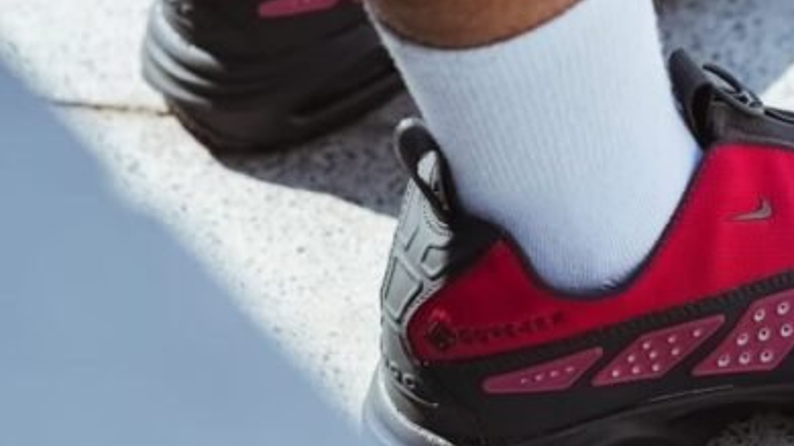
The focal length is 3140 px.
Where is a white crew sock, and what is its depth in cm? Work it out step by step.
Location: (566, 129)
Edges: (546, 23), (595, 288)
Apparent size = √((595 − 546)² + (288 − 23)²) = 269 px
True size ≈ 9.8 cm
Distance = focal length × true size ÷ apparent size = 3140 × 9.8 ÷ 269 = 114.4 cm
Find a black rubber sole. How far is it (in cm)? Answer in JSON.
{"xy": [701, 414], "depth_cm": 122.4}
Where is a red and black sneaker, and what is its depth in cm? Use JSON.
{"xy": [740, 298], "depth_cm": 119.2}
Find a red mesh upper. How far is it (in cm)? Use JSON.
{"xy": [776, 239], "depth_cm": 119.3}
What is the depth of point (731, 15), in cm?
146.5
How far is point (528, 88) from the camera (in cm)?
110.6
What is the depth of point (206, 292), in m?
1.33
